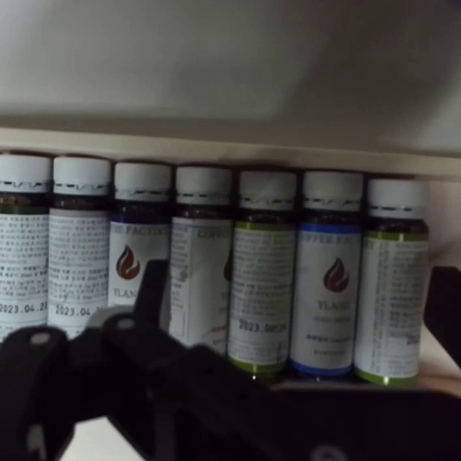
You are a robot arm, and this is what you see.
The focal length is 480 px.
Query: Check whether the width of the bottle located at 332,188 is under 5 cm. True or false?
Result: true
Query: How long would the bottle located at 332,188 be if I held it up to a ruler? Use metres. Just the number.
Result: 0.075
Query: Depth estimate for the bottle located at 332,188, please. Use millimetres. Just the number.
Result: 169
